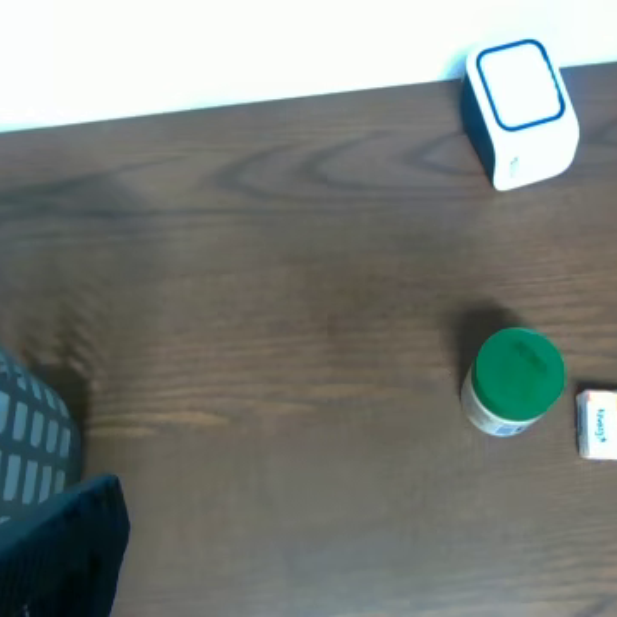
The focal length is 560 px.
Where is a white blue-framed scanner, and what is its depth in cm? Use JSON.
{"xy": [521, 122], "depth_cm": 52.4}
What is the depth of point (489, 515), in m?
0.446
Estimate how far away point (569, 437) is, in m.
0.471
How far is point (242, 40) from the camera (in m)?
0.550
